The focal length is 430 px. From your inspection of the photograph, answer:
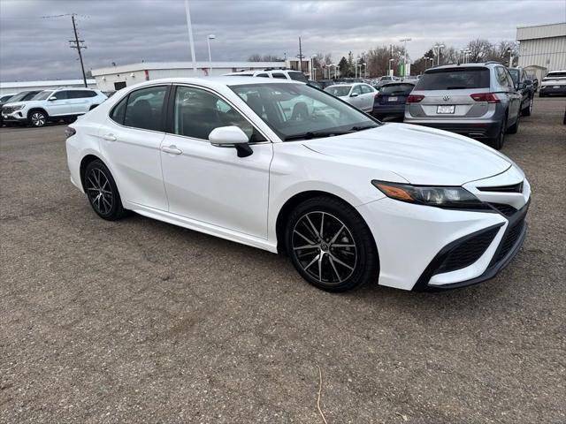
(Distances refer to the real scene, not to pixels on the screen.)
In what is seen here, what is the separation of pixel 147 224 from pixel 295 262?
232cm

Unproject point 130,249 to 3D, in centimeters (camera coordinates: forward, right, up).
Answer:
(430, -153, -38)

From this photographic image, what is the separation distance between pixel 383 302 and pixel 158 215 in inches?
94.4

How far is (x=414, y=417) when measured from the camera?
83.9 inches

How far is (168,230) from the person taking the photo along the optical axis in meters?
4.80

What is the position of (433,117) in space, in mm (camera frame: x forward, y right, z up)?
(7816, 2743, 1713)

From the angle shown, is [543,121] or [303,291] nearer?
[303,291]

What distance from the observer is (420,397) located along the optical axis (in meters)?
2.25

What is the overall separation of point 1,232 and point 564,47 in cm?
5226

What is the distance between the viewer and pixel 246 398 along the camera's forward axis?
228 centimetres

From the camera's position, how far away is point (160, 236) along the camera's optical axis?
15.2ft

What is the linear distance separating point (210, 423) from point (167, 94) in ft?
9.99

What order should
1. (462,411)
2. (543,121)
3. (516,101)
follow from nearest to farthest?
(462,411) → (516,101) → (543,121)

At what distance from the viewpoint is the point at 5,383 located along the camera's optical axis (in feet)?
8.07

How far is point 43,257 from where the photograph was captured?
13.8ft

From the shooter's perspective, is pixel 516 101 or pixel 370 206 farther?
pixel 516 101

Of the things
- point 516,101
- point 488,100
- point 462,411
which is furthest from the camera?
point 516,101

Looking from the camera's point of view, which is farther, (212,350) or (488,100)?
(488,100)

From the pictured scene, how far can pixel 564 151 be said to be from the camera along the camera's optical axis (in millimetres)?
8281

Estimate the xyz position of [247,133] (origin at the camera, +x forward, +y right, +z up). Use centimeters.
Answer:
(347, -29, 63)

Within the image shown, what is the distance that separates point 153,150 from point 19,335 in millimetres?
1939

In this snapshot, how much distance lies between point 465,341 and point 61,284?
315 cm

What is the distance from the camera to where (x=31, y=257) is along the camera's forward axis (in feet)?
13.9
